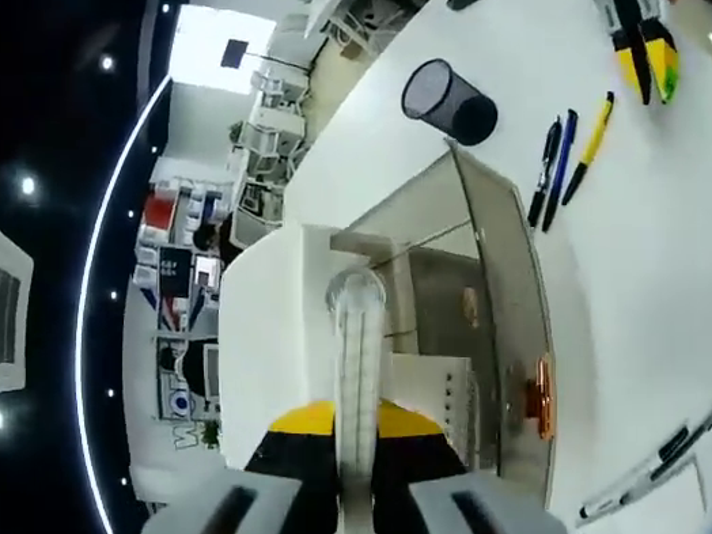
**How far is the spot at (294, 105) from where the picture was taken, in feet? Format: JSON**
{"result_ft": 12.9}

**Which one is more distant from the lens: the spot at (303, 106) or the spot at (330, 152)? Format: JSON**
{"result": "spot at (303, 106)"}

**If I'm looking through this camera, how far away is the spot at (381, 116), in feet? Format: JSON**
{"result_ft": 1.8}

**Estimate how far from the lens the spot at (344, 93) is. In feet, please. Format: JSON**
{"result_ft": 8.9}

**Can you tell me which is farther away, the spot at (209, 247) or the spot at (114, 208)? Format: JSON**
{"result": "spot at (114, 208)"}

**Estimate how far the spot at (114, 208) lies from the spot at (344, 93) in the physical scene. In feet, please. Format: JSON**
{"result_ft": 12.8}

